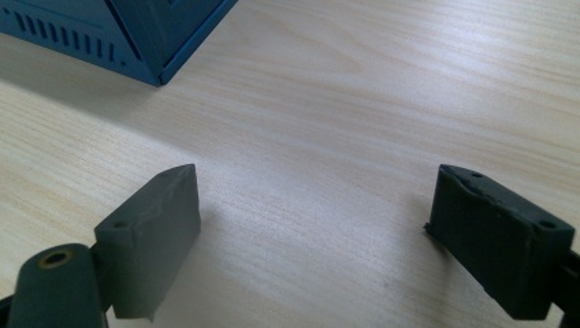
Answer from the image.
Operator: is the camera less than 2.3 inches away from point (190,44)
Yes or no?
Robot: no
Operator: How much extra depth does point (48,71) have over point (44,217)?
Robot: Point (48,71) sits 1.3 inches further back.
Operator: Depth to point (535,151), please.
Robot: The depth is 4.5 inches.
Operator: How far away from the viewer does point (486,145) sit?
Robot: The camera is 4.6 inches from point (486,145).
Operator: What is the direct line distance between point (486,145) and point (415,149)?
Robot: ~1.1 inches
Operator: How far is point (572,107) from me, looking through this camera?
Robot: 4.9 inches or so.
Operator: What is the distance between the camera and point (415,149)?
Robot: Around 4.5 inches.
